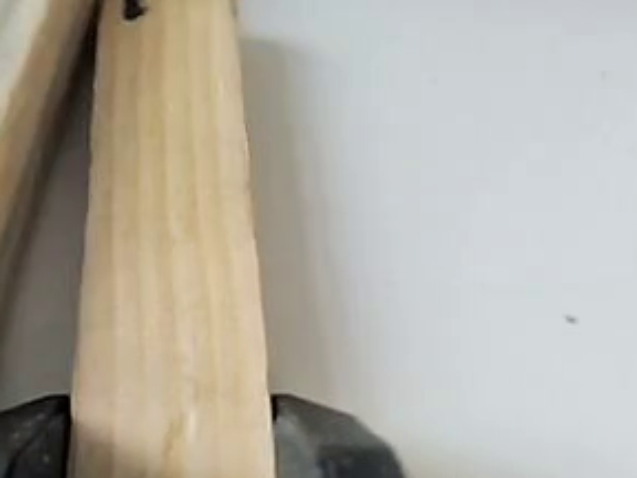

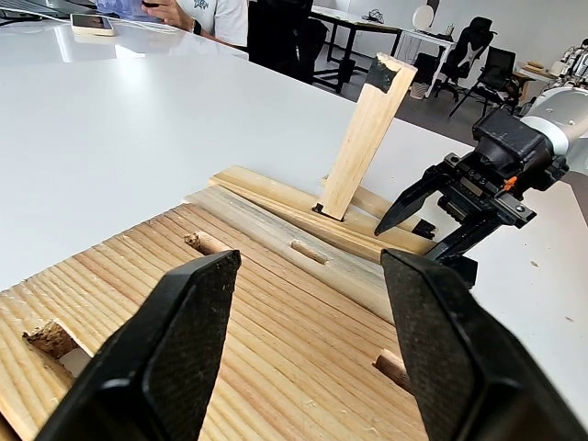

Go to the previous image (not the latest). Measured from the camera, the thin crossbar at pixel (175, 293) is 0.100 m away.
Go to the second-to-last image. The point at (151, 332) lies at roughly 0.095 m from the camera.
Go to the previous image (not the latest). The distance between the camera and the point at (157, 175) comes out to 0.114 m.
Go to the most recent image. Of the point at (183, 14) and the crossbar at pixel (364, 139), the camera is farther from the point at (183, 14).
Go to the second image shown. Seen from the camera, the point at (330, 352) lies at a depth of 0.147 m.
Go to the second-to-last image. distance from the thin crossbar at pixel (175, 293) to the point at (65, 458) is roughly 0.031 m
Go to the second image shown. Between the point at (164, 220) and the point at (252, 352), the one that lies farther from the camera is the point at (164, 220).
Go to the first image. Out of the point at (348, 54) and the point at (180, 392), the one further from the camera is the point at (348, 54).
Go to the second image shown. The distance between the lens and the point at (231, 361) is 0.134 m.
